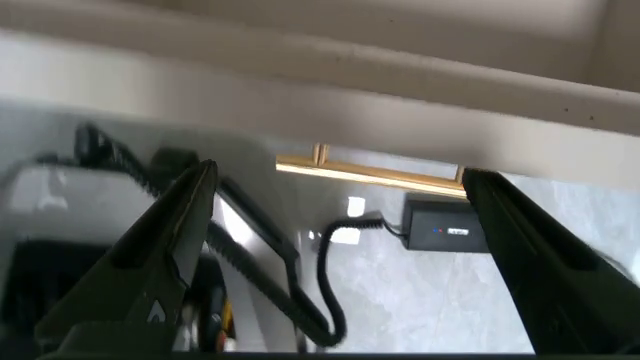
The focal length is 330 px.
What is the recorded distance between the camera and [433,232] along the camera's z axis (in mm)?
631

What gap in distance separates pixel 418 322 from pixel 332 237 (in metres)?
0.28

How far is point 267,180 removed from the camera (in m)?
0.62

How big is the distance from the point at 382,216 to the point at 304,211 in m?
0.15

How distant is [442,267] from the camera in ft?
2.17

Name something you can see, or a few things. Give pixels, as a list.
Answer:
- gold handle (370,175)

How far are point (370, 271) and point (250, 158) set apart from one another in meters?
0.33

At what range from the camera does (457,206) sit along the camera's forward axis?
2.066 ft

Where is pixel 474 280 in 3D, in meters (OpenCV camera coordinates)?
(0.331, 0.217, 0.680)

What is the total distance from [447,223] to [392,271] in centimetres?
14.7

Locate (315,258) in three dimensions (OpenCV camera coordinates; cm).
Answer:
(-0.4, 16.4, 66.1)

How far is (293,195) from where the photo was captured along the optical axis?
62.8cm

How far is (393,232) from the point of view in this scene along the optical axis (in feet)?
2.11

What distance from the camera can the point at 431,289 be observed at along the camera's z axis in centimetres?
67.8

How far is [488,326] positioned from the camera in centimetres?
72.6
